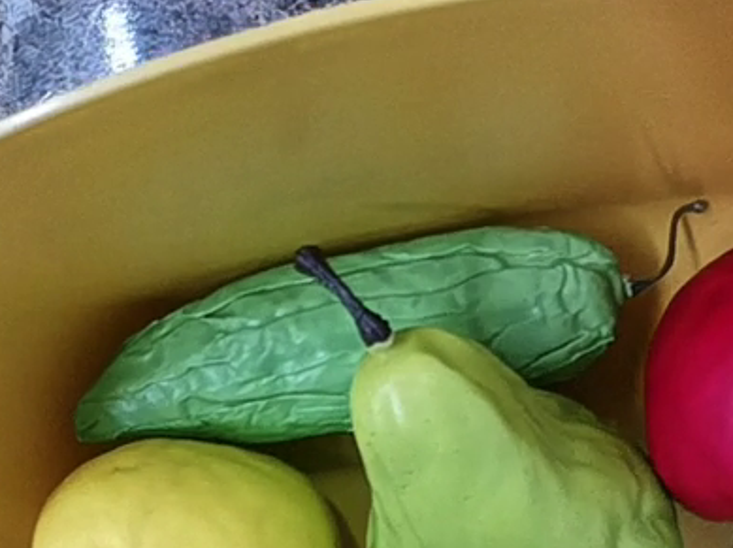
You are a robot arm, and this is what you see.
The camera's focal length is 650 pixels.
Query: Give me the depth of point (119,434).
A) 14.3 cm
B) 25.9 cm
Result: A
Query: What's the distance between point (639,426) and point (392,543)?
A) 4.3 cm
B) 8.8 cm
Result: B
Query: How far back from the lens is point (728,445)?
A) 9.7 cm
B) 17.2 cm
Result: A
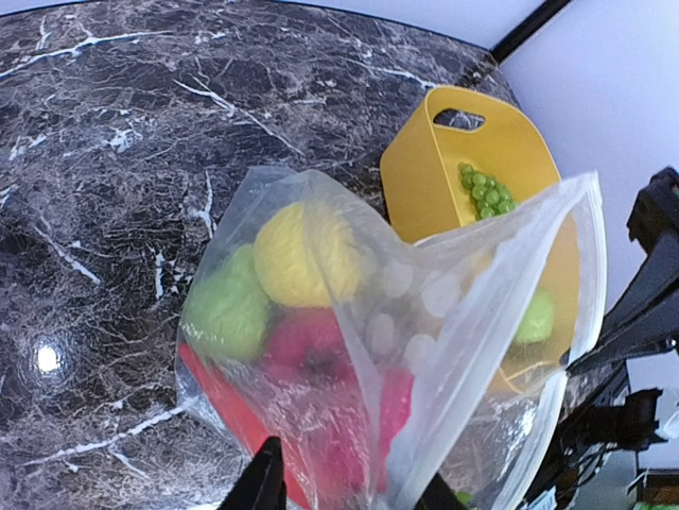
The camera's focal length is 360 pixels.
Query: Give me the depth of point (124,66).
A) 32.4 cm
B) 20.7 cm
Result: A
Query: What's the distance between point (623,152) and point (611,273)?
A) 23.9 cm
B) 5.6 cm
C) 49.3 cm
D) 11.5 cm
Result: A
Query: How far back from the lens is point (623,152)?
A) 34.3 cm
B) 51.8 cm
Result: B
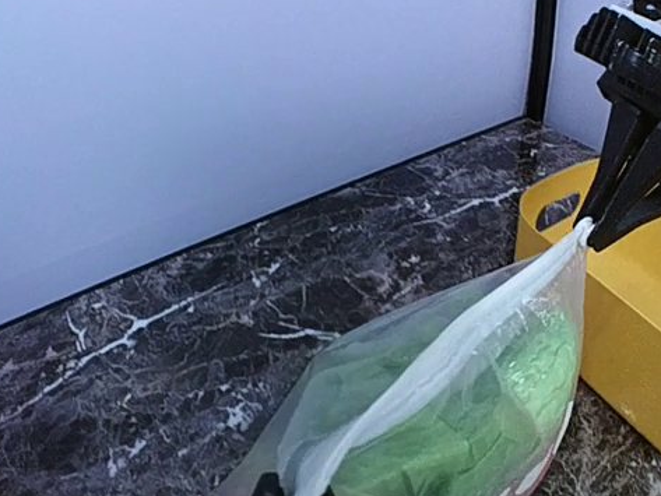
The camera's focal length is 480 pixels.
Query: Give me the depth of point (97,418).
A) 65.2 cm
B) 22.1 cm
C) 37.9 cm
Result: C
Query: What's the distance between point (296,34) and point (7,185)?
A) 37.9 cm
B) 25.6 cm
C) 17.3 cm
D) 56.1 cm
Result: A
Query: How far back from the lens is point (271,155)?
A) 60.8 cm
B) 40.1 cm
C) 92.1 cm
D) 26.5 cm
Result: A
